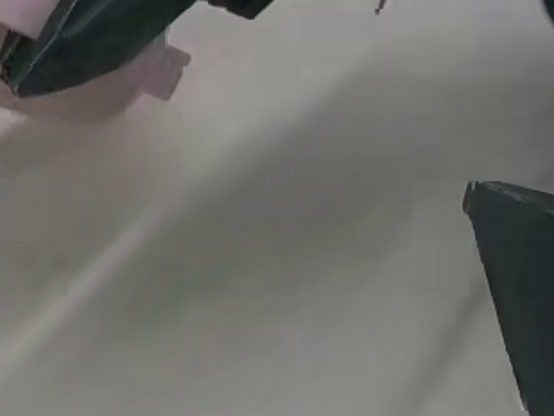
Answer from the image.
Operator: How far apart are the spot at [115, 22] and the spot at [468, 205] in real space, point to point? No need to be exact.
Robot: Around 0.12 m.
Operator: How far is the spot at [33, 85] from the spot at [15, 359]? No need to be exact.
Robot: ~0.13 m
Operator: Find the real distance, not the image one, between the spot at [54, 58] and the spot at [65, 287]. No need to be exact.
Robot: They're about 0.13 m apart.
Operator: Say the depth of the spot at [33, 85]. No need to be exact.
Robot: Around 0.19 m.
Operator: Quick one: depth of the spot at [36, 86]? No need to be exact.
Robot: 0.19 m.
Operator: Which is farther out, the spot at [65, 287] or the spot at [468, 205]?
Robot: It would be the spot at [65, 287].
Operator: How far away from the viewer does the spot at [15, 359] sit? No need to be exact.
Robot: About 0.27 m.
